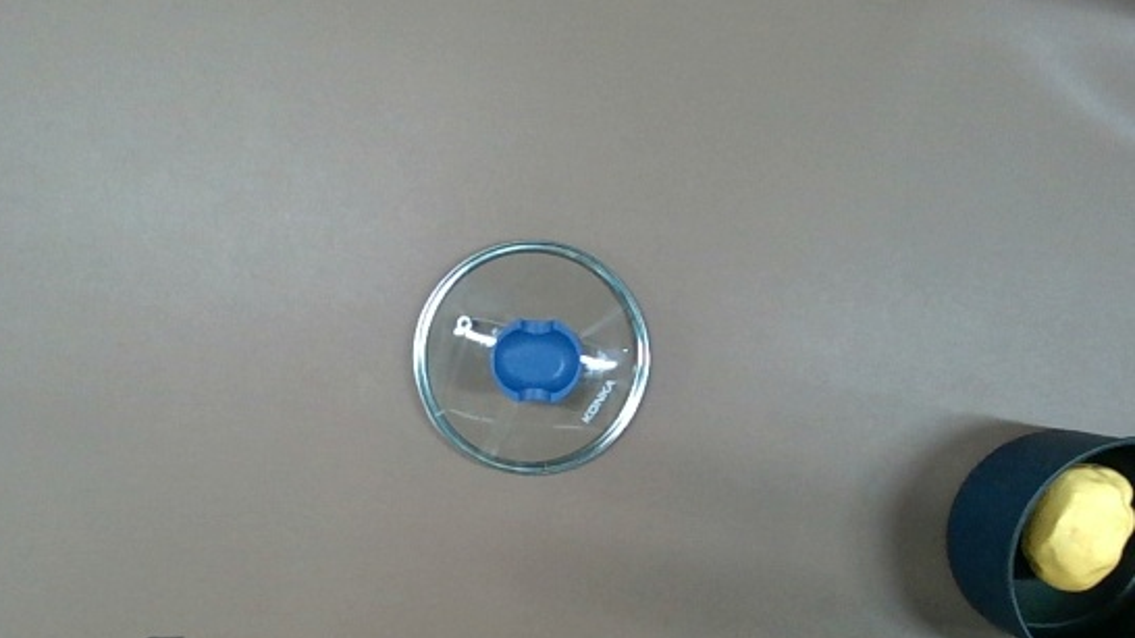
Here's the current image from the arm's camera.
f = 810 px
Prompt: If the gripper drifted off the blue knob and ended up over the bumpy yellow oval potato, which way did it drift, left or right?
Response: Right.

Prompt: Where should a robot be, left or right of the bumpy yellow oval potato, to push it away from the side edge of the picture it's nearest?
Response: Right.

